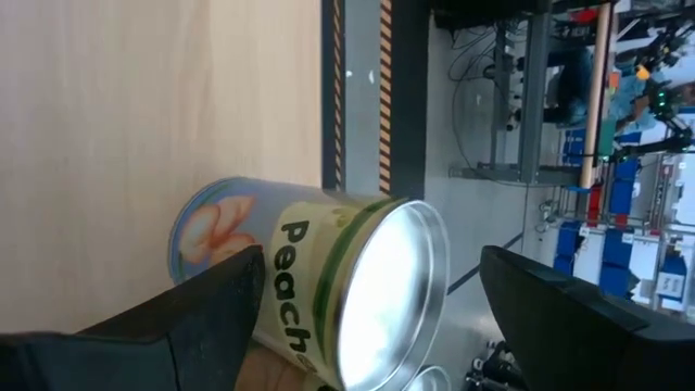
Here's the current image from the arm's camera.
**Question:** my fingertips and the Peach can @ <315, 288>: how far apart? Tell me briefly.
**Answer:** Distance from the fingertips to the Peach can @ <315, 288>: 0.022 m.

